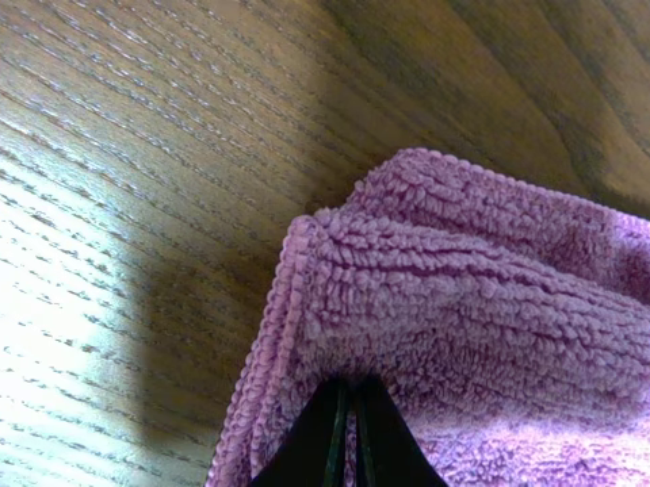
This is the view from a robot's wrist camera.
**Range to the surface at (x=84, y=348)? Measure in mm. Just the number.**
86

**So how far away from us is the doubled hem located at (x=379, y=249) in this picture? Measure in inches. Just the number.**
3.4

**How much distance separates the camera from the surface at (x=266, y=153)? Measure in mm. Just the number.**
86

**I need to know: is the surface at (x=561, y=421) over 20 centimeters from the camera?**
nope

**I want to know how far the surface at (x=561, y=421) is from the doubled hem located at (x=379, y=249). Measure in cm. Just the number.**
6.5

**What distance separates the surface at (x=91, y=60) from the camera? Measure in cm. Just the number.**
7.6

